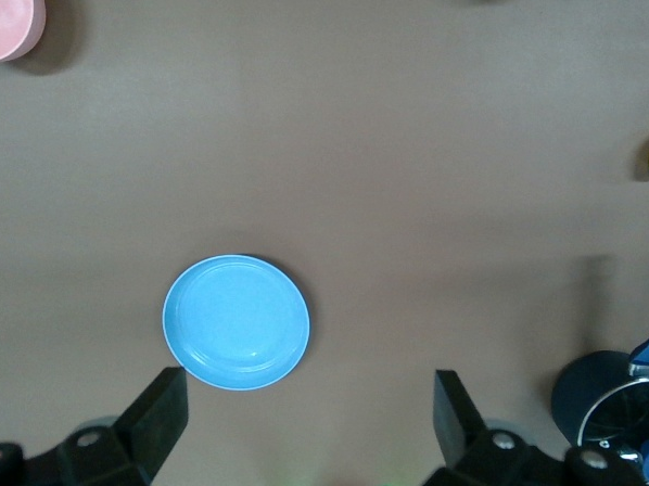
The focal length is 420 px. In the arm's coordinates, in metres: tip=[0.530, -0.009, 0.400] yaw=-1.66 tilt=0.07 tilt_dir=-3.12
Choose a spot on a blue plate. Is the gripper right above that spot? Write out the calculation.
Blue plate: at (236, 320)
Where the gripper would land: (328, 215)
Error right in the image ≈ -0.132 m
Error up in the image ≈ -0.145 m
Image right, in the arm's axes = (cos(yaw), sin(yaw)) = (cos(-1.66), sin(-1.66)) = (-0.089, -0.996)
Image up, in the arm's axes = (-sin(yaw), cos(yaw)) = (0.996, -0.089)
Move = error right · image right + error up · image up = -0.132 · (-0.089, -0.996) + (-0.145) · (0.996, -0.089) = (-0.133, 0.144) m
Target = tip + move = (0.530, -0.009) + (-0.133, 0.144) = (0.397, 0.135) m
Length of the move = √((-0.133)² + 0.144²) = 0.196 m
Lined up (within 0.02 m)? 0.196 ≥ 0.02, so no
